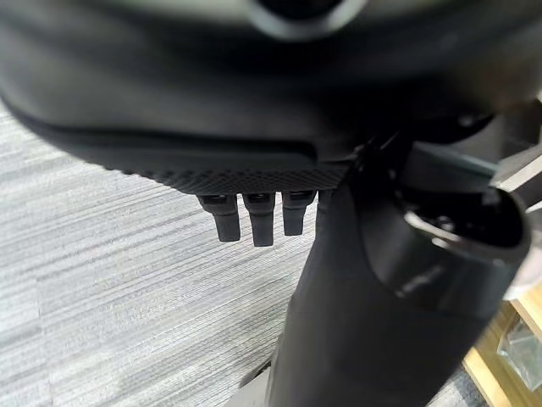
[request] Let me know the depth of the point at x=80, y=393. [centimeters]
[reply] 48.4
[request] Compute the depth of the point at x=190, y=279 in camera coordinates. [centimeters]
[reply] 56.1
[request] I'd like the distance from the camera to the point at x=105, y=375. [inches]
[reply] 19.6
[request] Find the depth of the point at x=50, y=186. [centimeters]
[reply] 58.0
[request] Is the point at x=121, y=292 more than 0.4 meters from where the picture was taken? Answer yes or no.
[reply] Yes.
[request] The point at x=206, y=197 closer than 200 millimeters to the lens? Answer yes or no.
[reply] Yes.
